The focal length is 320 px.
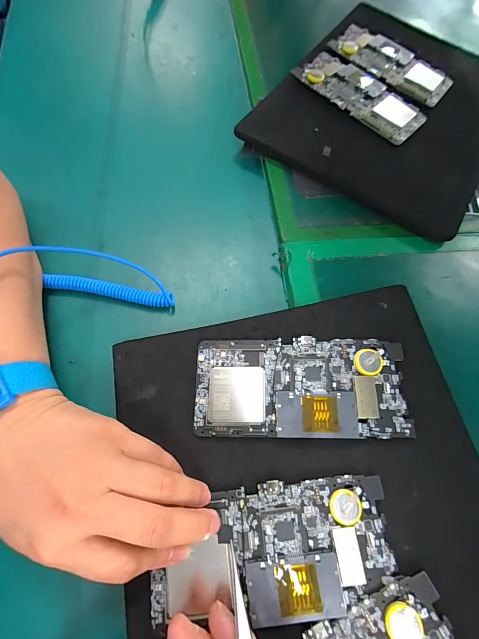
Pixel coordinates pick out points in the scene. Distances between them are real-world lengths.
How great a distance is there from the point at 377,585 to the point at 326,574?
0.031m

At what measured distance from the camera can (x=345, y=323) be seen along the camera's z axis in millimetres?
251

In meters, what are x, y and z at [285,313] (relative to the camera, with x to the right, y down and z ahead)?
(0.038, -0.005, 0.265)

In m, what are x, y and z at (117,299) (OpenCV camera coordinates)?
(-0.108, -0.018, 0.280)

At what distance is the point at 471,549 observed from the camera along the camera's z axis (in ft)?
0.651

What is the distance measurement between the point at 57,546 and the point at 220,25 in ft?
1.858

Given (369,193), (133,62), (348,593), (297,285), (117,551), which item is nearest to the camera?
(117,551)

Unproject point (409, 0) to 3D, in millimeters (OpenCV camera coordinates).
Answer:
(239, -448, 444)

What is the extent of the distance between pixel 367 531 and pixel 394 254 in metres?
0.233

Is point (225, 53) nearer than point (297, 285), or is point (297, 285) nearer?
point (297, 285)

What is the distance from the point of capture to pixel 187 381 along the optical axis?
24.8 cm

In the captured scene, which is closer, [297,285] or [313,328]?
[313,328]

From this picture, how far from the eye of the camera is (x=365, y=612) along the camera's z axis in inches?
7.36

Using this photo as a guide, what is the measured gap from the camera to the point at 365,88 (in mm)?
353

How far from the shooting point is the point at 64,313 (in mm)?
285

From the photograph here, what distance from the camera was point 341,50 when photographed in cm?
38.0

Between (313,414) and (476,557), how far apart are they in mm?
126

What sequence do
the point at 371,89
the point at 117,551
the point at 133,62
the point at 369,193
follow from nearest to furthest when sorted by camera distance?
the point at 117,551 < the point at 369,193 < the point at 371,89 < the point at 133,62

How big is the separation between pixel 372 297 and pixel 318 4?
46.5 cm

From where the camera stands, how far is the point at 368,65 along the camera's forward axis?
371 millimetres

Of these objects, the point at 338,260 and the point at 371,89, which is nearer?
the point at 338,260

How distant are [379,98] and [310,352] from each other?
310 mm

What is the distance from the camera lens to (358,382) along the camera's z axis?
0.233 meters
